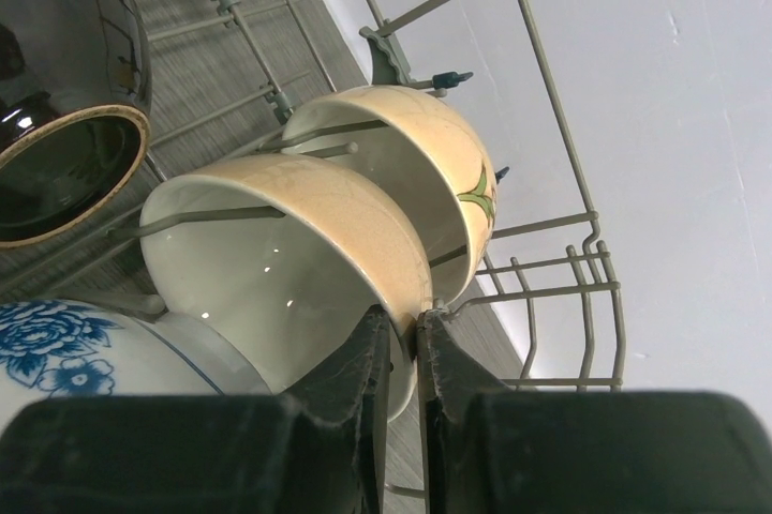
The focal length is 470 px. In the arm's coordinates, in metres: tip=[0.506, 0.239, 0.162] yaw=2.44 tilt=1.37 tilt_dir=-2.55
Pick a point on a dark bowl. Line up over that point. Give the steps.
Dark bowl: pixel (56, 54)
Spot straight below the gripper: (249, 346)
Offset right in the picture ≈ -0.099 m
Offset up in the picture ≈ 0.047 m
Picture right, in the arm's axes = (cos(yaw), sin(yaw)) = (cos(2.44), sin(2.44)) = (-0.764, 0.645)
Picture up, in the arm's axes = (-sin(yaw), cos(yaw)) = (-0.645, -0.764)
Move = offset right × picture right + offset up × picture up = -0.099 × (-0.764, 0.645) + 0.047 × (-0.645, -0.764) = (0.045, -0.100) m
Goal = tip + move = (0.506, 0.239) + (0.045, -0.100) = (0.551, 0.139) m
Length of the move = √(0.045² + (-0.100)²) = 0.110 m
Lined up before the move (within 0.02 m)? 0.110 ≥ 0.02, so no
